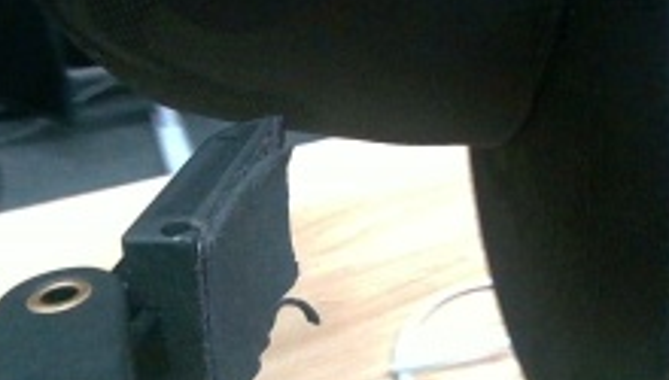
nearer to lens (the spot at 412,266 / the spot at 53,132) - the spot at 412,266
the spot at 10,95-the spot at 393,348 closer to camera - the spot at 393,348
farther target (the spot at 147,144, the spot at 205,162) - the spot at 147,144
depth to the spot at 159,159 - 1.62 meters
